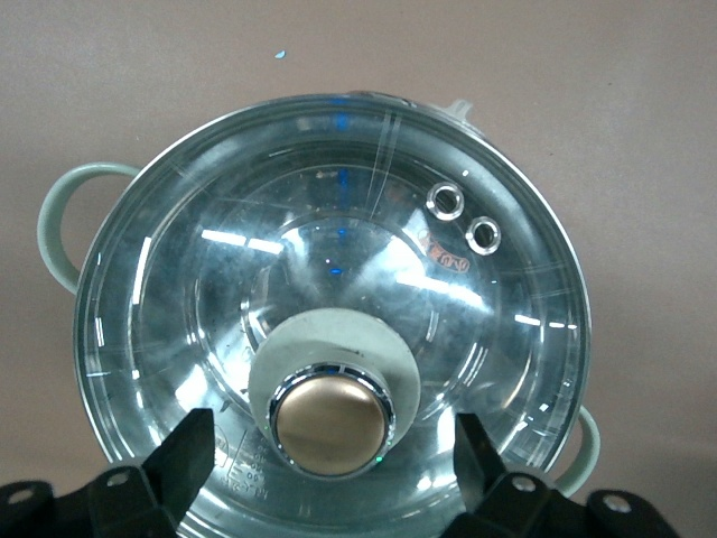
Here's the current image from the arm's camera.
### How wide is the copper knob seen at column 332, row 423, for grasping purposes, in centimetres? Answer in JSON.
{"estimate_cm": 3.8}

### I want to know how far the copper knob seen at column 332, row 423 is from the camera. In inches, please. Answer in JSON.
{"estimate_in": 5.7}

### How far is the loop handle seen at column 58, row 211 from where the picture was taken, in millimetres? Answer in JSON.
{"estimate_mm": 203}

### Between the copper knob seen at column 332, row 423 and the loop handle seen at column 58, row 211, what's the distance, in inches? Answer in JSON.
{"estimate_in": 6.5}

